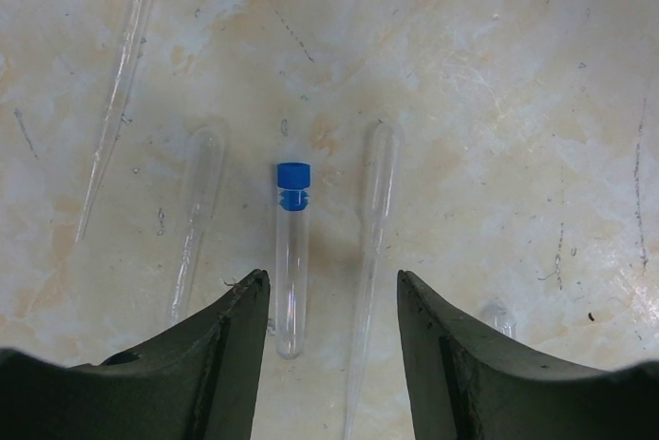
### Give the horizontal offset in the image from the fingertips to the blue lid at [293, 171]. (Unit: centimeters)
1.5 cm to the left, roughly.

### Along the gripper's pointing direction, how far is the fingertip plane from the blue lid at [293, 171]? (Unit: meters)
0.034 m ahead.

